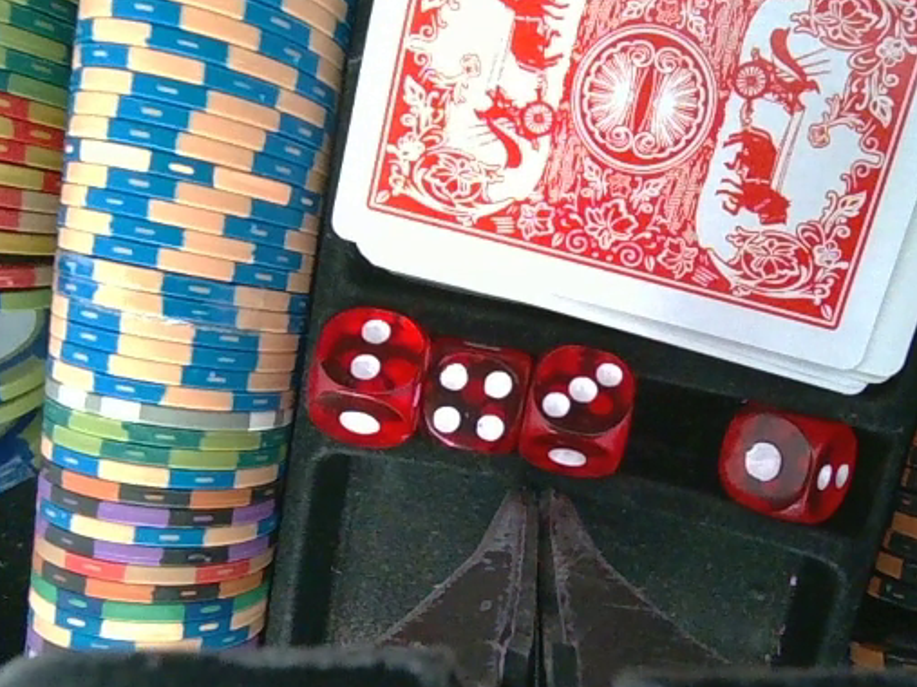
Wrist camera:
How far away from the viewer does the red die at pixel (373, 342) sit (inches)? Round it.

Around 5 inches

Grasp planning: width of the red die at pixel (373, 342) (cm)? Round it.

Around 2 centimetres

